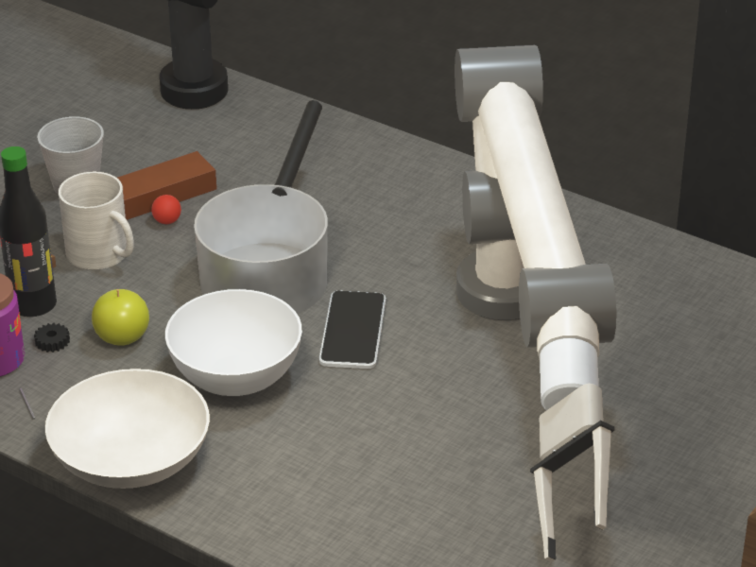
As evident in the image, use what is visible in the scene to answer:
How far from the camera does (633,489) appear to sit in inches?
94.99

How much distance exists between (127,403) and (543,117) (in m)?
1.96

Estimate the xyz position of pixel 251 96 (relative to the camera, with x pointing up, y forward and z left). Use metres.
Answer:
(0.274, 3.084, 0.185)

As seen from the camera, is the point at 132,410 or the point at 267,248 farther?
the point at 267,248

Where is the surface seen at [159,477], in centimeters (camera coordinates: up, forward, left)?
(-22.0, 237.5, 24.8)

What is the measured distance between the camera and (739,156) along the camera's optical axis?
3771 millimetres

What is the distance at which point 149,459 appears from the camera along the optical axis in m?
2.45

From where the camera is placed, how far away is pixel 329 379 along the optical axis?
2.57 meters

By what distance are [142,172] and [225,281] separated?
305 mm

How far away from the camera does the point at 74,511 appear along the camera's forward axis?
11.090 feet

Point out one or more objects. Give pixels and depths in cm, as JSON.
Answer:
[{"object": "gear", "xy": [52, 337], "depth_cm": 261.8}, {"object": "bowl", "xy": [128, 427], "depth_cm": 249.5}]

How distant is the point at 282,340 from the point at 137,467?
0.858 ft

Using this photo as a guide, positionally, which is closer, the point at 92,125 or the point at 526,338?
the point at 526,338

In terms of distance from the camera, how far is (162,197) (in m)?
2.81

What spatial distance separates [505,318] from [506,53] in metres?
0.34

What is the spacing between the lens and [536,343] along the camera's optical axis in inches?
94.75

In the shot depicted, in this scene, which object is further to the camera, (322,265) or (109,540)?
(109,540)

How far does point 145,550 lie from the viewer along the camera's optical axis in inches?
130.30
